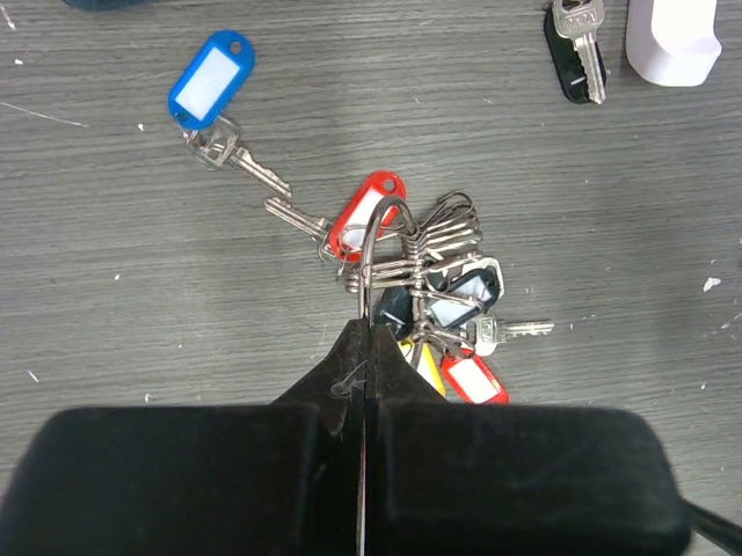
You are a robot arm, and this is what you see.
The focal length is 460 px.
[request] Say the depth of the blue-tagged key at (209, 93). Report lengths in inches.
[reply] approx. 8.0 inches
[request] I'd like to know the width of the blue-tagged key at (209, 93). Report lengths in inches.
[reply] approx. 0.9 inches
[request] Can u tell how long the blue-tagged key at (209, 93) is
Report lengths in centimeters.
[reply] approx. 4.9 centimeters
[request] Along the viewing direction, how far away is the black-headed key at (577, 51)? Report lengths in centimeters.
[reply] approx. 21.3 centimeters
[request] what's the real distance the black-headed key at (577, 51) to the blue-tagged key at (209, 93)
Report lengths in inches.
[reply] approx. 6.8 inches
